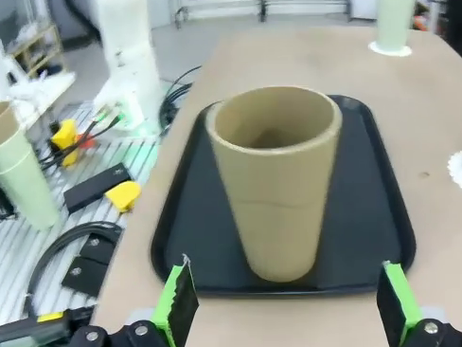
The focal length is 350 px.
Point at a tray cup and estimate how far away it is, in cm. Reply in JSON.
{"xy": [275, 177], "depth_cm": 20.7}
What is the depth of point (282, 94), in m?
0.257
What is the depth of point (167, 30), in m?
3.604
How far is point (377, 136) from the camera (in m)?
0.439
